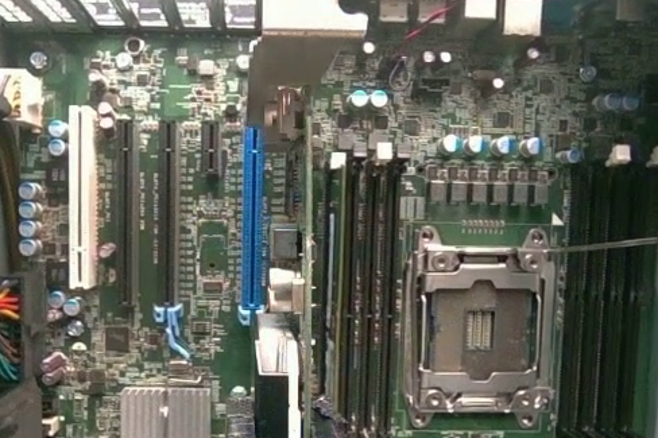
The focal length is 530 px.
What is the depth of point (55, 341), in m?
0.27
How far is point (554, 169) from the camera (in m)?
0.26
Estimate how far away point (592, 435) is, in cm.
26.4
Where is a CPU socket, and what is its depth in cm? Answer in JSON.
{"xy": [479, 302], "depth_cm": 26.5}
